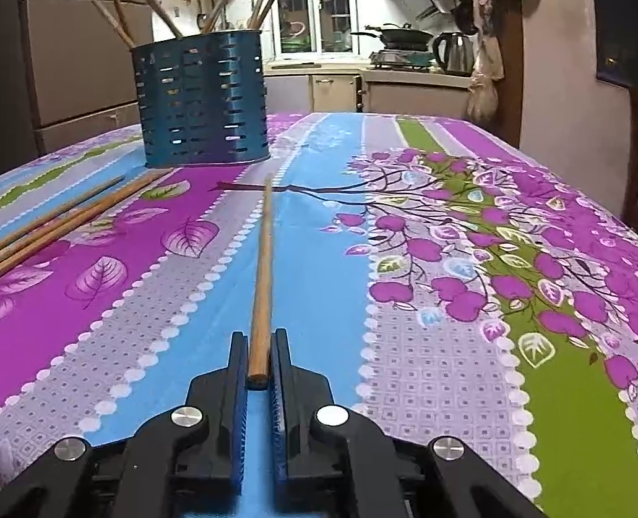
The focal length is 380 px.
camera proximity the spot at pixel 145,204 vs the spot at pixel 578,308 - the spot at pixel 578,308
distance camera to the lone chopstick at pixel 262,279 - 17.4 cm
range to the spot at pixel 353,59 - 309.9 cm
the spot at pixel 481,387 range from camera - 11.8 cm
